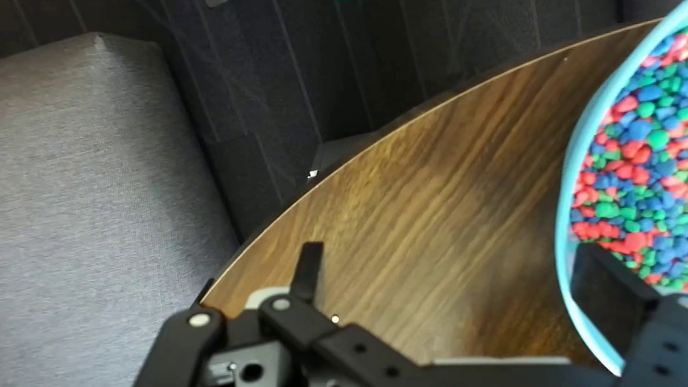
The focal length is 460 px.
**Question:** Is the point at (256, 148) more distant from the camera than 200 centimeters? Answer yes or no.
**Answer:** No

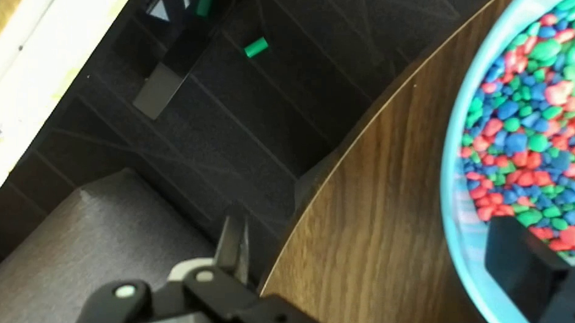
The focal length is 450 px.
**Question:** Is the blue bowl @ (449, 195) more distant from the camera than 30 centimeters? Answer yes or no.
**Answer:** No

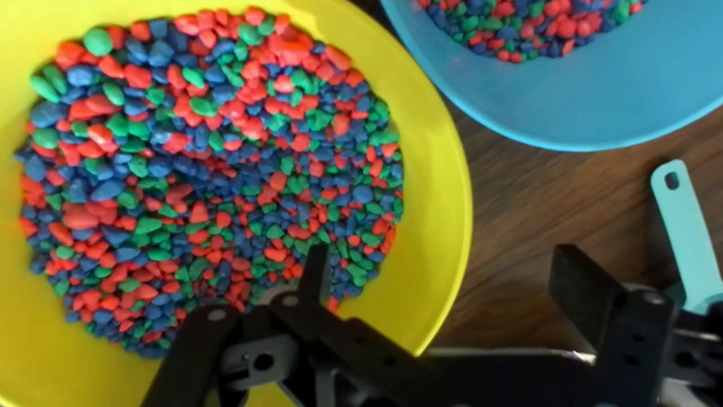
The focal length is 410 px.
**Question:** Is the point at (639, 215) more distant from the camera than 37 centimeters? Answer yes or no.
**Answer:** No

